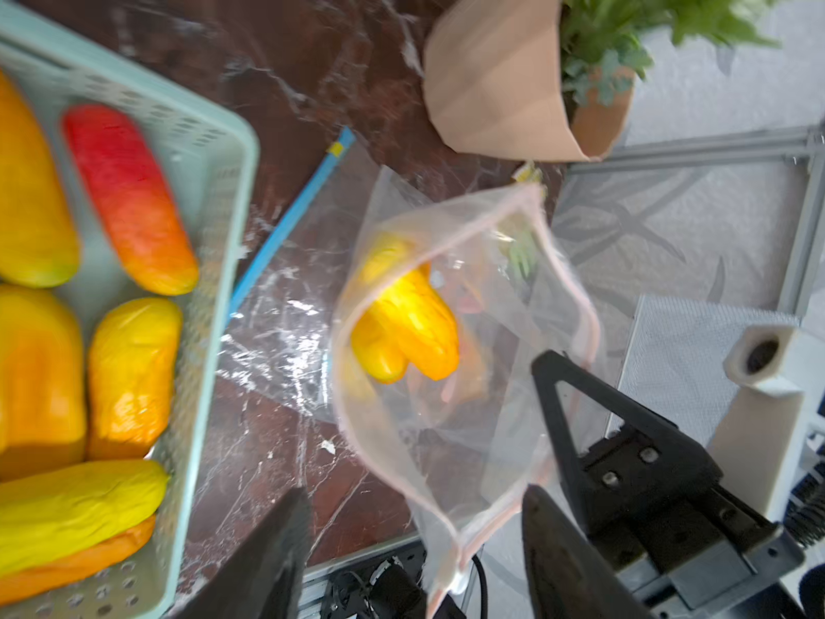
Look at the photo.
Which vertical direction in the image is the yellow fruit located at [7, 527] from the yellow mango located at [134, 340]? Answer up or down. down
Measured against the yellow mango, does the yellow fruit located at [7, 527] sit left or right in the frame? left
